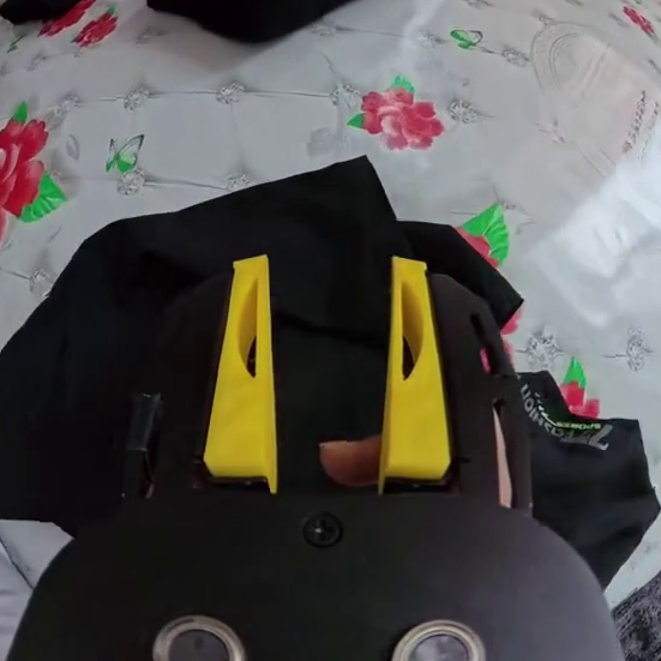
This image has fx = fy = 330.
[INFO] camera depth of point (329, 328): 23.7 centimeters.
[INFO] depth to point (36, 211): 25.9 centimeters.
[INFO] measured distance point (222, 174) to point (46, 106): 31.7 centimeters.
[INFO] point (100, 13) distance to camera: 28.5 centimeters.
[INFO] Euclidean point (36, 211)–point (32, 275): 7.4 centimeters.
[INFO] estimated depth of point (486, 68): 27.1 centimeters.
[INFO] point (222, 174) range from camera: 26.0 centimeters.
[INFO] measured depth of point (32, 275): 25.4 centimeters.
